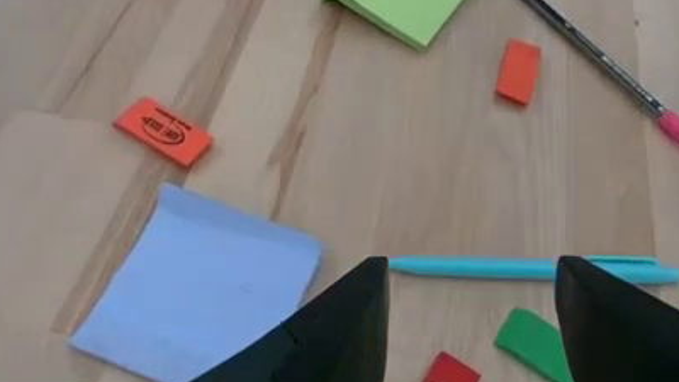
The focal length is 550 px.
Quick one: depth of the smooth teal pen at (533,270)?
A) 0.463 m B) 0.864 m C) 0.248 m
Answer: C)
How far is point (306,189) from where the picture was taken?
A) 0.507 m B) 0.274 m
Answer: B)
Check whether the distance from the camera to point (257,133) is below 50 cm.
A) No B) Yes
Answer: B)
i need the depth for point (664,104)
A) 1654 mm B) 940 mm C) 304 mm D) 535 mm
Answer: C)
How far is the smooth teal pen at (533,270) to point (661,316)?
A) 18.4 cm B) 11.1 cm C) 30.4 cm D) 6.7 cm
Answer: A)
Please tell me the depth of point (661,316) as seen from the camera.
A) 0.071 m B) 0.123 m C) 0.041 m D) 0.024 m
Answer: A)
